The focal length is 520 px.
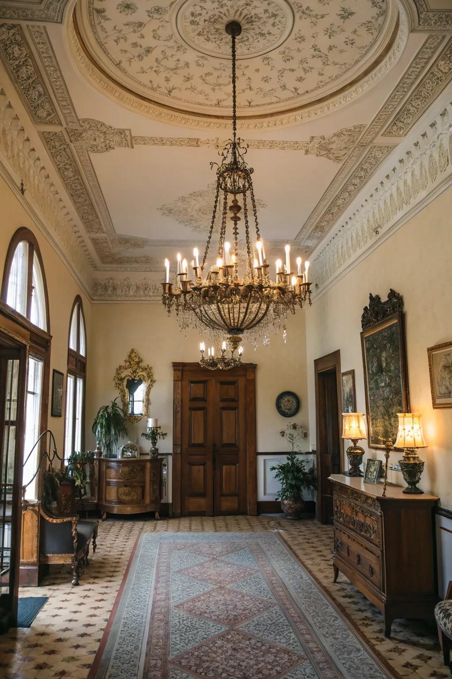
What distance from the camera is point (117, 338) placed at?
9.71 meters

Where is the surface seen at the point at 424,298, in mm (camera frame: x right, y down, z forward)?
(1862, -382, 4828)

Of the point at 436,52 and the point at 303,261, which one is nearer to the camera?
the point at 436,52

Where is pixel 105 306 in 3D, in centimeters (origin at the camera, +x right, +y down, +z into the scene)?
(-228, -63, 977)

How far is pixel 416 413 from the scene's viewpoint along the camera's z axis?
15.8 ft

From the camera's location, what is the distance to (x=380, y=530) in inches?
169

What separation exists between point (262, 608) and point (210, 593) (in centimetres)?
66

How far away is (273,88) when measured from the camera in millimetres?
4570

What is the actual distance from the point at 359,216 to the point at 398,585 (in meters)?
4.36

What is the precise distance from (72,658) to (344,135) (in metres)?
5.12

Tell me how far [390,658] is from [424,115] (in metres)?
4.46

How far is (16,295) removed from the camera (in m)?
5.29

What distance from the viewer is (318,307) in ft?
29.2

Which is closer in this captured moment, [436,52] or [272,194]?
[436,52]

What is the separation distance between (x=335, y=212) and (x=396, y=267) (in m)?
1.87

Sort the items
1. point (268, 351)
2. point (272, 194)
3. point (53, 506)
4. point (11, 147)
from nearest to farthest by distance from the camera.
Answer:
1. point (11, 147)
2. point (53, 506)
3. point (272, 194)
4. point (268, 351)

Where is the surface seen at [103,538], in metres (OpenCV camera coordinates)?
(-1.77, 2.86, 7.42)

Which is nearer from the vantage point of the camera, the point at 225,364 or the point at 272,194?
the point at 272,194

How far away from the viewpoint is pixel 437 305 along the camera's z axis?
4582 millimetres

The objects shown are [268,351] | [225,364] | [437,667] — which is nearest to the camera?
[437,667]

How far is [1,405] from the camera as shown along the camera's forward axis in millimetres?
4320

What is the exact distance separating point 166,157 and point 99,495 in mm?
5846

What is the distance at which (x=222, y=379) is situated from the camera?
9.70 meters
